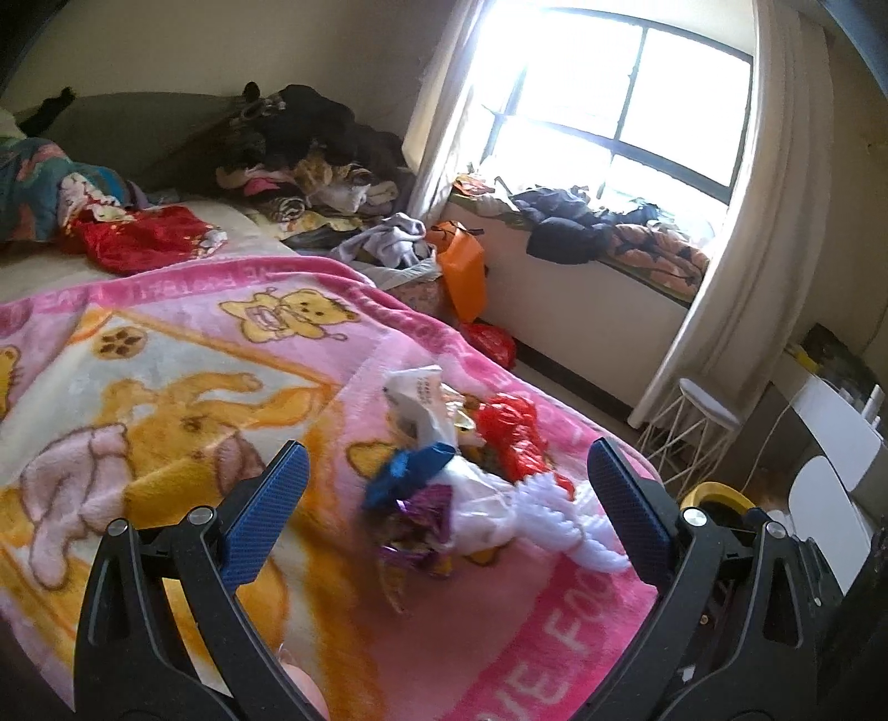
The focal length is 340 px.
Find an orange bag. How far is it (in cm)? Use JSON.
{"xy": [460, 254], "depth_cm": 150.8}
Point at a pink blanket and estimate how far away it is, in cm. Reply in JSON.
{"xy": [161, 351], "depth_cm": 32.0}
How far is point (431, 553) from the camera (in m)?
0.19
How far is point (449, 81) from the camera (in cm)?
144.5
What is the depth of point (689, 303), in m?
1.22
